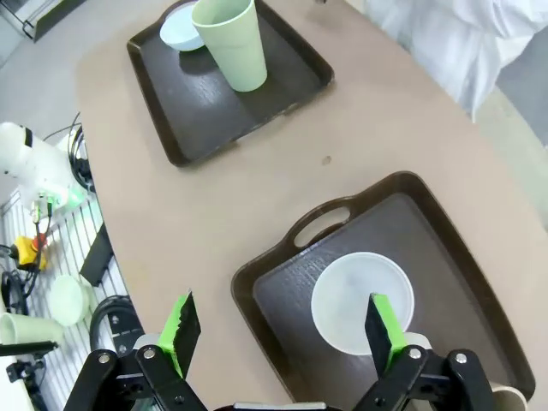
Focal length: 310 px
Which is nearer in depth, the point at column 428, row 309 or the point at column 521, row 148? Return JSON.

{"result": "point at column 428, row 309"}

distance from camera to the point at column 508, row 352 in centimeters? Return JSON.

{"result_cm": 30.9}

Depth reading at the point at column 306, row 41 in centimeters? Return JSON.

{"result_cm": 45.6}

how far is the point at column 516, row 161 from the point at column 428, row 309 in real life
Answer in centimeters. Return JSON.

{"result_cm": 131.9}

ok so the point at column 479, row 146 and the point at column 516, row 161, which one is further away from the camera in this shot
Return JSON.

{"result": "point at column 516, row 161"}

What's the z-distance of the point at column 386, row 313 from the camera in centimeters? Return JSON.

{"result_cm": 11.3}

If I drew a straight line from the point at column 479, row 146 to the point at column 508, row 352, how long would it be in centimeters? Return JSON.

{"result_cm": 30.1}

